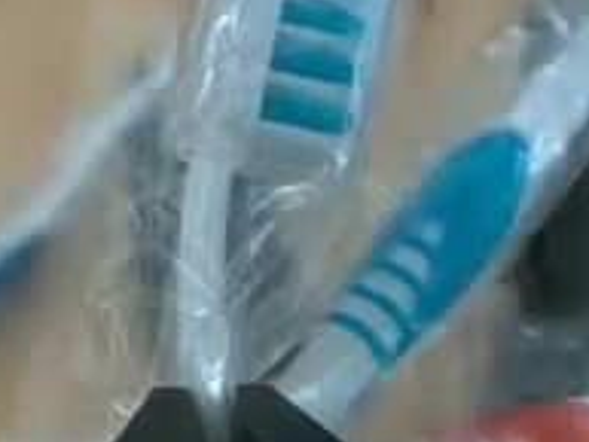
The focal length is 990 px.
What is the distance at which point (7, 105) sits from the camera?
21.0 cm

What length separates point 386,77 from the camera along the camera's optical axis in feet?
0.687

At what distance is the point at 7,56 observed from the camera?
0.707 ft

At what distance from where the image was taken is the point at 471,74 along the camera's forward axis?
0.687 feet

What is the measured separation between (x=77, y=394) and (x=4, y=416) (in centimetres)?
1.5

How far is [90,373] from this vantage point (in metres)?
0.182

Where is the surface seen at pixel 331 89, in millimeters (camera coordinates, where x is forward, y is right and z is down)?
(142, 5, -18)

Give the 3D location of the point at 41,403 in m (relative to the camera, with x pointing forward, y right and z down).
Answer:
(0.180, -0.048, 0.034)

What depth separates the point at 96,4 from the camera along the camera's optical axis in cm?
22.1

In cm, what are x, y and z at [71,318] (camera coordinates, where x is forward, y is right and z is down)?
(18.7, -4.3, 1.9)

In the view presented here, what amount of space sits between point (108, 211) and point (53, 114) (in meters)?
0.028

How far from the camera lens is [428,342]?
7.20 inches

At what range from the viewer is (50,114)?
209 mm

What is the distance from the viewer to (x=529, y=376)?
0.180m
